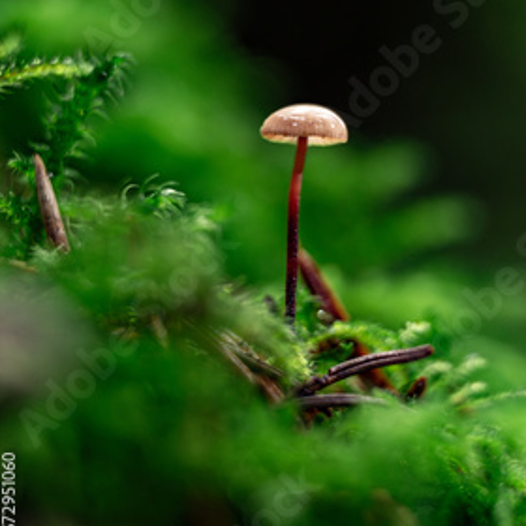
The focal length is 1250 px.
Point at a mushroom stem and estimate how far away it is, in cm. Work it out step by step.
Position in the image: (293, 232)
Endpoints: (288, 322), (299, 138)
Span in the image = sqrt((299 - 288)^2 + (322 - 138)^2) = 184 px
True span ≈ 2.1 cm
Distance from the camera = focal length * true span / span in the image = 1250 * 2.1 / 184 = 14.3 cm
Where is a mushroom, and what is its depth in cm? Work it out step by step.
Position in the image: (299, 136)
Endpoints: (286, 320), (307, 106)
Span in the image = sqrt((307 - 286)^2 + (320 - 106)^2) = 215 px
True span ≈ 2.5 cm
Distance from the camera = focal length * true span / span in the image = 1250 * 2.5 / 215 = 14.5 cm
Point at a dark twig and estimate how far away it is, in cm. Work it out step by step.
Position in the image: (339, 316)
Endpoints: (299, 252), (395, 393)
Span in the image = sqrt((395 - 299)^2 + (393 - 252)^2) = 171 px
True span ≈ 2.1 cm
Distance from the camera = focal length * true span / span in the image = 1250 * 2.1 / 171 = 15.4 cm
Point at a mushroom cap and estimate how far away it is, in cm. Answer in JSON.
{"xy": [305, 124], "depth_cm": 14.8}
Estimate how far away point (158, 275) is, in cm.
11.0
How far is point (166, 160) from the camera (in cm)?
18.7
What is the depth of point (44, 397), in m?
0.10
